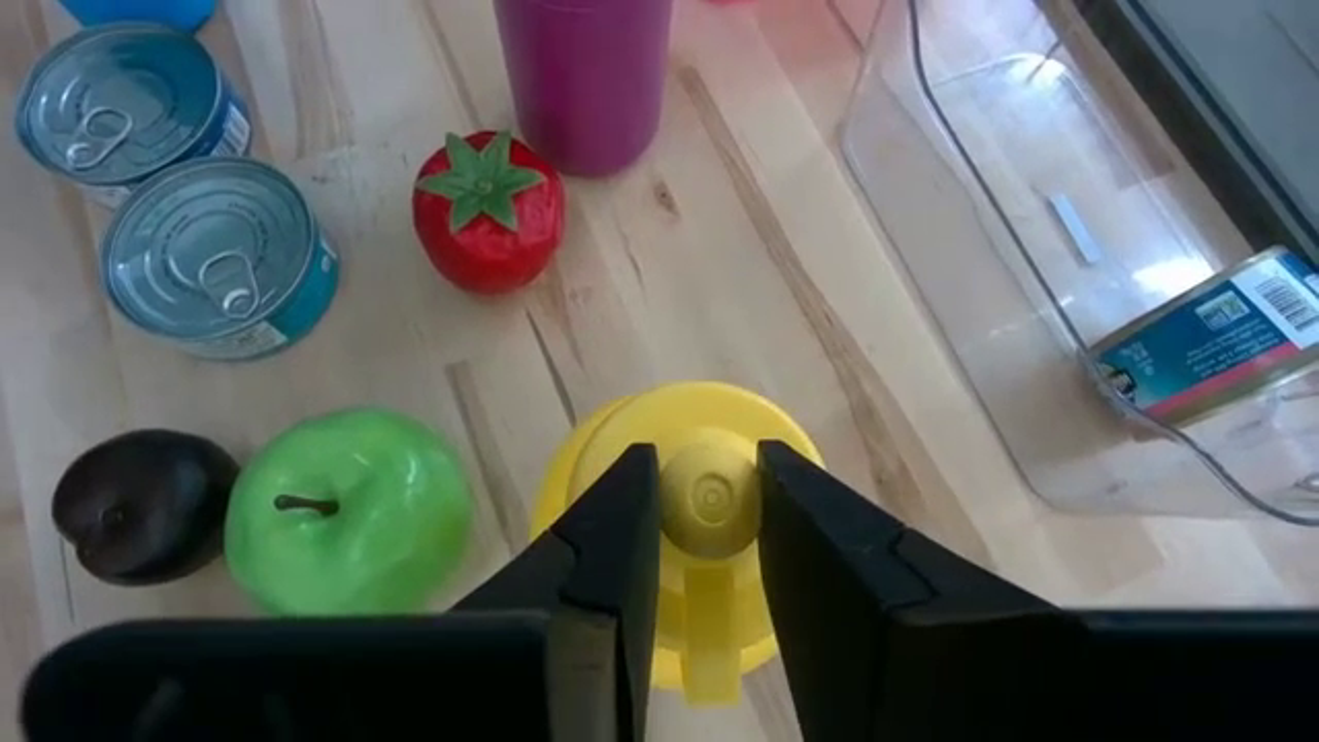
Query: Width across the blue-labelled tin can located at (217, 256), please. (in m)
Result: 0.082 m
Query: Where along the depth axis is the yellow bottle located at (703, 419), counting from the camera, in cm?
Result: 11.8 cm
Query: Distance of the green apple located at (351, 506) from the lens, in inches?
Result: 8.6 in
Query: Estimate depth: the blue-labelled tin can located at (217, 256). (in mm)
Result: 280 mm
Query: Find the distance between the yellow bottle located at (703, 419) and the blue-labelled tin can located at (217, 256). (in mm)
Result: 258 mm
